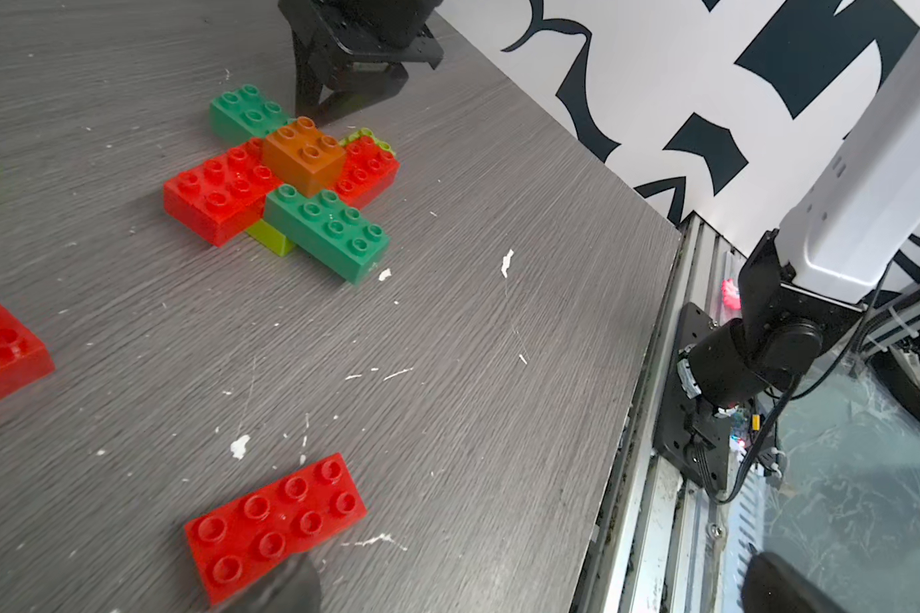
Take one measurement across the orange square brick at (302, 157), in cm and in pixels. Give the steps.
True size ≈ 3.9 cm
Opposite edges: (283, 182), (323, 132)
Size in pixels = √((323 − 283)² + (182 − 132)²) = 64 px
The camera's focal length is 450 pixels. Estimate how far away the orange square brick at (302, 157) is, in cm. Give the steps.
Depth = focal length × true size / size in pixels = 450 × 3.9 / 64 = 27.4 cm
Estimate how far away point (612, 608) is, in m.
0.275
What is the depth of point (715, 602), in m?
0.312
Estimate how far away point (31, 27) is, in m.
0.273
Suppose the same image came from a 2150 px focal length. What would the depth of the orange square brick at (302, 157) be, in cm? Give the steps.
Depth = focal length × true size / size in pixels = 2150 × 3.9 / 64 = 131.0 cm
